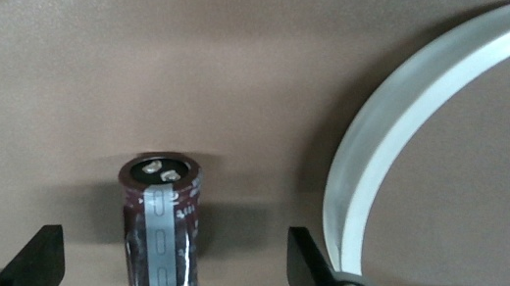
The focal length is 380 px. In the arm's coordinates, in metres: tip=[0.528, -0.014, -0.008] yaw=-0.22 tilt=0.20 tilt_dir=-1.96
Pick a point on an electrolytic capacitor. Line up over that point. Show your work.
Electrolytic capacitor: at (162, 276)
Where the gripper would land: (175, 247)
Gap right in the picture ≈ -0.002 m
Gap up in the picture ≈ 0.009 m (measured parallel to the ground, though from here the point appears below the landing spot)
Picture right, in the arm's axes = (cos(yaw), sin(yaw)) = (cos(-0.22), sin(-0.22)) = (0.976, -0.218)
Picture up, in the arm's axes = (-sin(yaw), cos(yaw)) = (0.218, 0.976)
Move = gap right × picture right + gap up × picture up = -0.002 × (0.976, -0.218) + 0.009 × (0.218, 0.976) = (0.000, 0.009) m
Target = tip + move = (0.528, -0.014) + (0.000, 0.009) = (0.528, -0.005) m
Length of the move = √(0.000² + 0.009²) = 0.009 m
Lined up already (within 0.02 m)? 0.009 < 0.02, so yes
